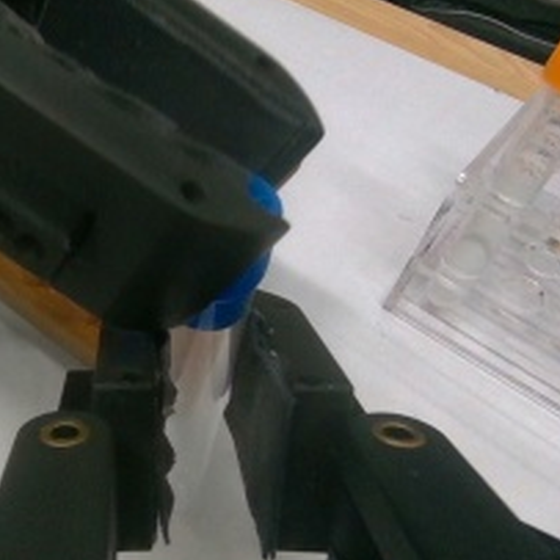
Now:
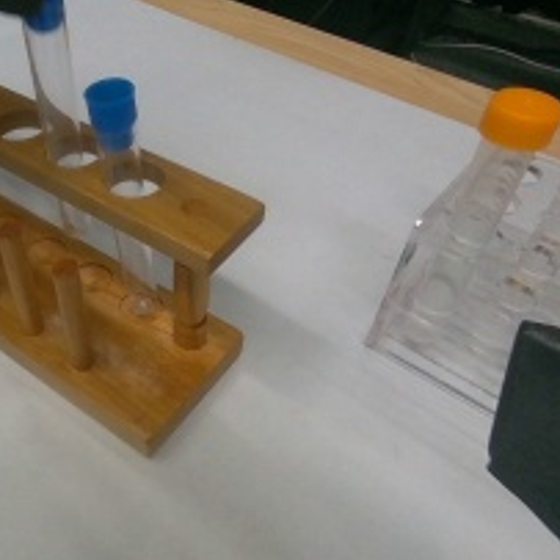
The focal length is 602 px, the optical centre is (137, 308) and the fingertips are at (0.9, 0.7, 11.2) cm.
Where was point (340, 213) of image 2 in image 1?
[357, 170]
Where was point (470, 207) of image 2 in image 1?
[517, 163]
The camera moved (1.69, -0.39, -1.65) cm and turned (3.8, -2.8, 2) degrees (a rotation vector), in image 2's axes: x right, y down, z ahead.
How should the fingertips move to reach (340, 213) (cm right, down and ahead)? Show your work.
Same point in image 1: (357, 170)
Lens distortion: small
Without the rotation = (357, 170) rotated by (-3.8, 2.8, -2) degrees = (383, 201)
Disparity in x = 383 - 340 = 43 px
Pixels from centre = 383 - 137 = 246 px
Depth = (focal length × move right - pixels from centre × move ahead) / disparity = (602 × 1.69 - 246 × (-1.65)) / 43 = (1017.38 - (-405.9)) / 43 = 1423.28 / 43 = 33.1 cm
Right of the camera = (x - centre x) × depth / focal length = (340 - 137) × 33.1 / 602 = 11.2 cm
Down from the camera = (y - centre y) × depth / focal length = (213 - 308) × 33.1 / 602 = -5.2 cm
Offset = (right, down, depth) - fingertips = (11.2, -5.2, 33.1) - (0.9, 0.7, 11.2) = (10.3, -5.9, 21.9) cm
Between the fingers? no
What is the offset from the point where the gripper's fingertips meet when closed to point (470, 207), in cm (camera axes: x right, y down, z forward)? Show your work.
Same point in image 1: (517, 163)
Lens distortion: small
Without the rotation = (517, 163) rotated by (-3.8, 2.8, -2) degrees = (549, 187)
Disparity in x = 549 - 470 = 79 px
Pixels from centre = 549 - 137 = 412 px
Depth = (focal length × move right - pixels from centre × move ahead) / disparity = (602 × 1.69 - 412 × (-1.65)) / 79 = (1017.38 - (-679.8)) / 79 = 1697.18 / 79 = 21.5 cm
Right of the camera = (x - centre x) × depth / focal length = (470 - 137) × 21.5 / 602 = 11.9 cm
Down from the camera = (y - centre y) × depth / focal length = (207 - 308) × 21.5 / 602 = -3.6 cm
Offset = (right, down, depth) - fingertips = (11.9, -3.6, 21.5) - (0.9, 0.7, 11.2) = (11.0, -4.3, 10.3) cm
Between the fingers? no
